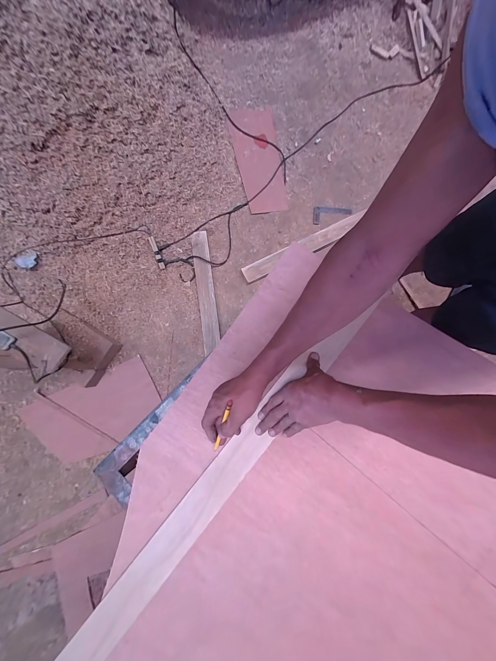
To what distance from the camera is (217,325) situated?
1086 mm

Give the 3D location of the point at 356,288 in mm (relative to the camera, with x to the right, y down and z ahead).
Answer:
(152, -59, 331)

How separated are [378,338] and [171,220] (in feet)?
3.341

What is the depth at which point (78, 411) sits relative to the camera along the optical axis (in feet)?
3.438

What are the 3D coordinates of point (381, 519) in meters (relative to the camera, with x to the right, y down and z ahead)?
(0.265, 0.374, 0.468)

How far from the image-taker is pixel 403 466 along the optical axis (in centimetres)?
50.2

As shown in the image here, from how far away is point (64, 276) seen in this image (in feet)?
3.293

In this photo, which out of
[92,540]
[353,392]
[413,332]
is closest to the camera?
[353,392]

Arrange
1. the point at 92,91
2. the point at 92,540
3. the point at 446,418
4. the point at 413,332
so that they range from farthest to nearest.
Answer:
the point at 92,540
the point at 92,91
the point at 413,332
the point at 446,418

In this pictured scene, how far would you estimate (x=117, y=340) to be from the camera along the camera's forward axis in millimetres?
1074

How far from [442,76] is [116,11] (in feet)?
5.112

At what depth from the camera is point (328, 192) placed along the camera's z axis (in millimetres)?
1227

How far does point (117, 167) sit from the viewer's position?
0.936 meters

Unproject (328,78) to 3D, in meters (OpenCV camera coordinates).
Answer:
(0.424, -1.324, 1.240)

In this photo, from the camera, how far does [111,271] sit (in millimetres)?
1054

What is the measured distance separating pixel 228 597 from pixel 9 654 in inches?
49.52

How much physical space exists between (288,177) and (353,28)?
0.820 meters

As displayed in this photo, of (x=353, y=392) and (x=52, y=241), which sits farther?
(x=52, y=241)

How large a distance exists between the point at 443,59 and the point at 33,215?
6.807 feet

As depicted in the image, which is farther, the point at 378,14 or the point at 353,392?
the point at 378,14

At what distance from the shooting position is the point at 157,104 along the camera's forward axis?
93.5cm

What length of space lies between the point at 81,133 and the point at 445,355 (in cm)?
132.2

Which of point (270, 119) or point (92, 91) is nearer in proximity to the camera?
point (92, 91)
